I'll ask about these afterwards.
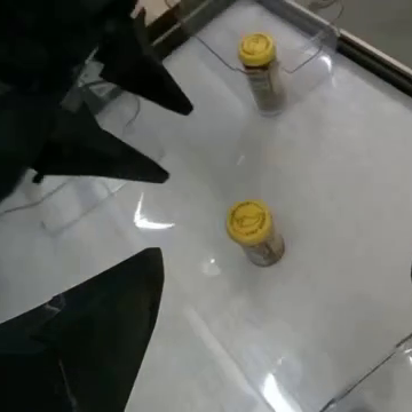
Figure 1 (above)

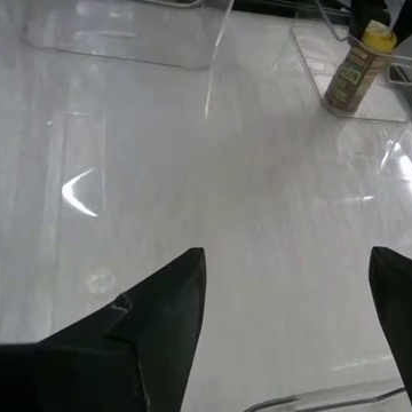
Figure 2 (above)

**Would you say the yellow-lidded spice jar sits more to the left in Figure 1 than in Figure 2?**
yes

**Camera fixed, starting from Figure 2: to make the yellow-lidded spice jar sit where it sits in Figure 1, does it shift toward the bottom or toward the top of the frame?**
toward the bottom

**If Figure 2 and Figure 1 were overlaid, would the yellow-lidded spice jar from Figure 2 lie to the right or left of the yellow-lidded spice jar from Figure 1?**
right

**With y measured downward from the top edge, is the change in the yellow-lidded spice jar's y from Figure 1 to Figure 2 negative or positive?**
negative

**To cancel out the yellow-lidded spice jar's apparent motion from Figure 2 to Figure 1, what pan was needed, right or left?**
left

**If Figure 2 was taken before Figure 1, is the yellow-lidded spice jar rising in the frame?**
no

